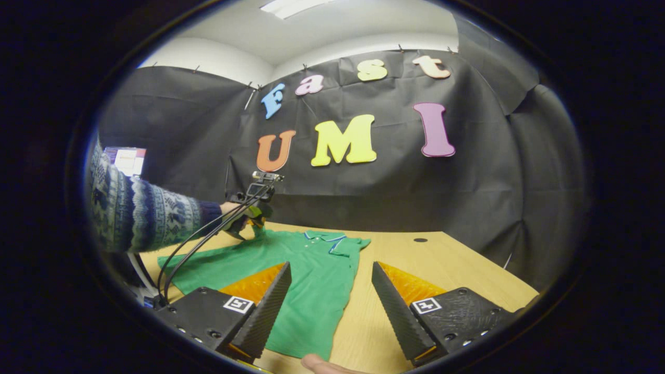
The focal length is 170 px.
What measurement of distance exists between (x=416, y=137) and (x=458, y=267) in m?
0.610

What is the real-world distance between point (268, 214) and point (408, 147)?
0.638 m

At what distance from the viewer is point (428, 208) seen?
0.642 m

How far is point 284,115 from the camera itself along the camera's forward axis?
105.3 centimetres

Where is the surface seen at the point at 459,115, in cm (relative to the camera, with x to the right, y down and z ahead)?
(60.9, -40.3, 55.8)

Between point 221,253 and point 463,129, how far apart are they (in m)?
1.098

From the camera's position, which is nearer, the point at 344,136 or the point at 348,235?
the point at 348,235

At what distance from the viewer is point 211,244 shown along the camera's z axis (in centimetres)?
44.5

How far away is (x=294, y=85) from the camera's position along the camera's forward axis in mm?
1066

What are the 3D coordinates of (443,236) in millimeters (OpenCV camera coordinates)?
(453, 224, 539)

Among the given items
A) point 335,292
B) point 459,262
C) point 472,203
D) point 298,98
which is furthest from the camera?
point 298,98

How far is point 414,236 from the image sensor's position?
599mm

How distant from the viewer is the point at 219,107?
957mm

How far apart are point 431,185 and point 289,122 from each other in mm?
945

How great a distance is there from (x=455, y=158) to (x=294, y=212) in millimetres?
874

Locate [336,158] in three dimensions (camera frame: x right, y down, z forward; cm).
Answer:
(2.0, -16.2, 83.5)

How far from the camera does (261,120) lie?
112.8 centimetres

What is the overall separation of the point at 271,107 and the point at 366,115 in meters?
0.790

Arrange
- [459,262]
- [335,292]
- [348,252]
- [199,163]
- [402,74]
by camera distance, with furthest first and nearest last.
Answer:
[199,163] > [402,74] > [348,252] > [459,262] > [335,292]

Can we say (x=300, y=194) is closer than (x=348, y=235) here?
No

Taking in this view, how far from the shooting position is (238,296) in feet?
0.232

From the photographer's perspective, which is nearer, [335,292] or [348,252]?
[335,292]

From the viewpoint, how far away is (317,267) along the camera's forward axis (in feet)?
1.189
